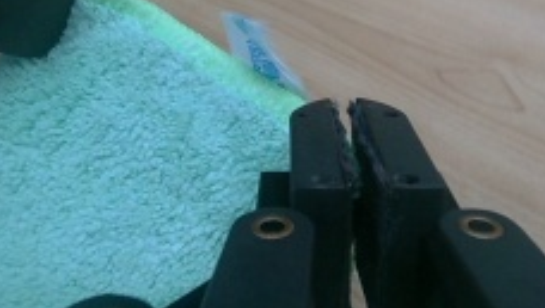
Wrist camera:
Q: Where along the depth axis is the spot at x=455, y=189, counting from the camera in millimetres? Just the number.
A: 153
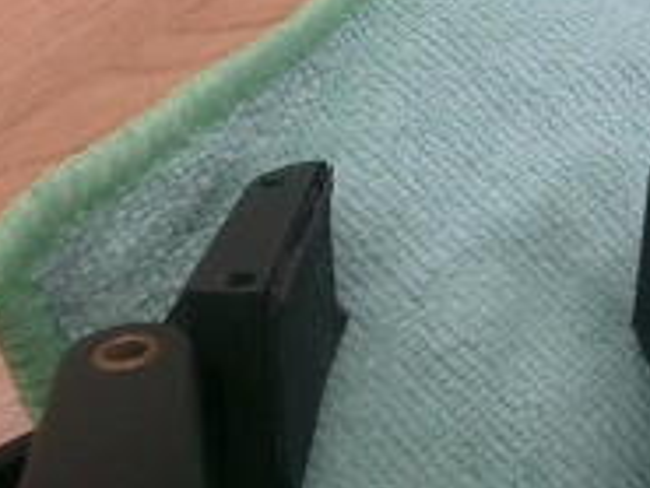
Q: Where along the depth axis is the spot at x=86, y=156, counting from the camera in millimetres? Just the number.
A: 104
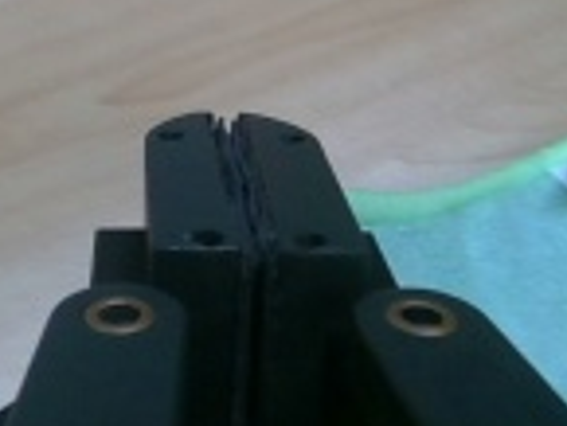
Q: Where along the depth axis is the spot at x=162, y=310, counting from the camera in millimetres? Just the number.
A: 80
